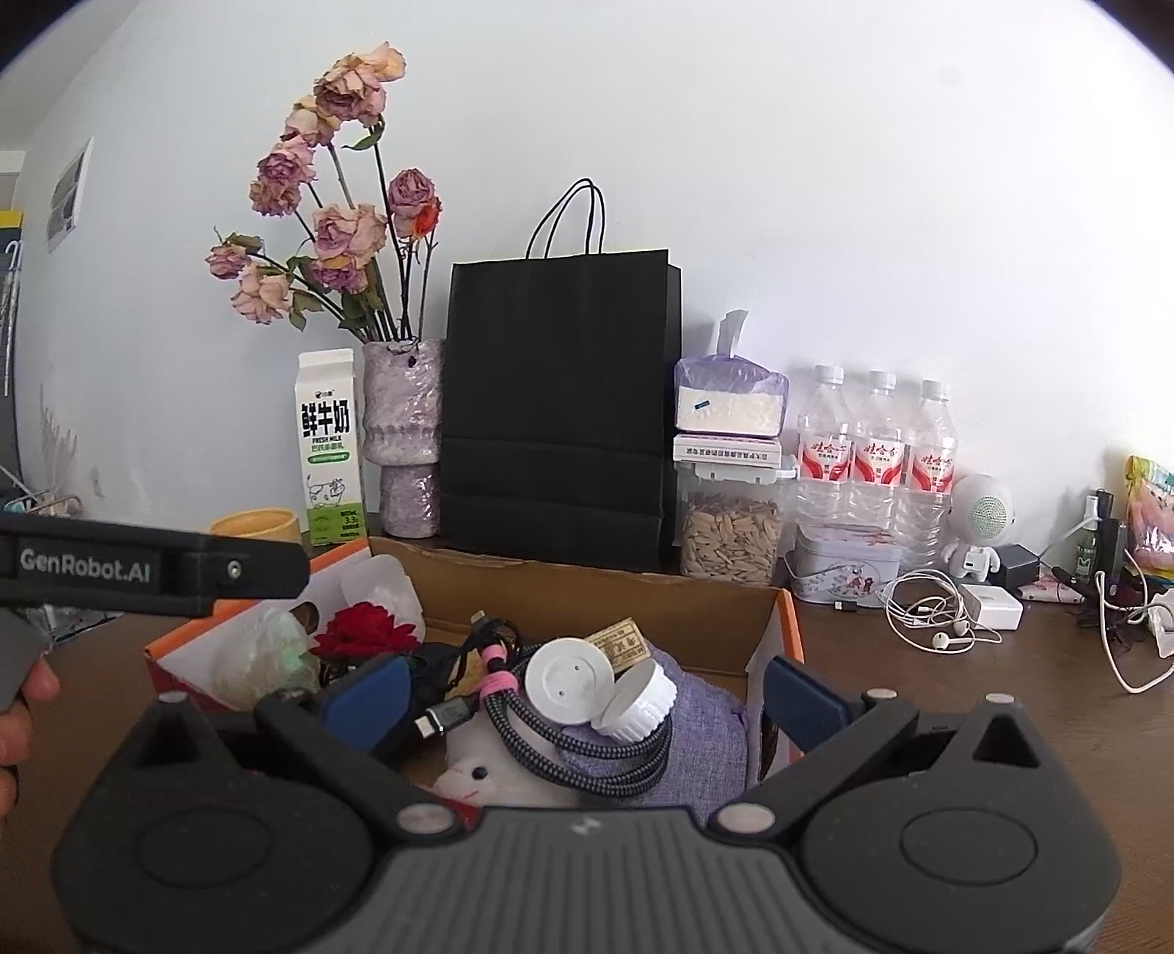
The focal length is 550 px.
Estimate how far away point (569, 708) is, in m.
0.229
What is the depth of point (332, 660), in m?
0.276
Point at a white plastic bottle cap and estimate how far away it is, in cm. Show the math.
Position in the image: (646, 693)
Endpoints: (616, 738), (662, 667)
Size in pixels = √((662 − 616)² + (738 − 667)²) = 85 px
Real size ≈ 3.6 cm
Depth = focal length × real size / size in pixels = 550 × 3.6 / 85 = 23.3 cm
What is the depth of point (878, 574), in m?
0.466
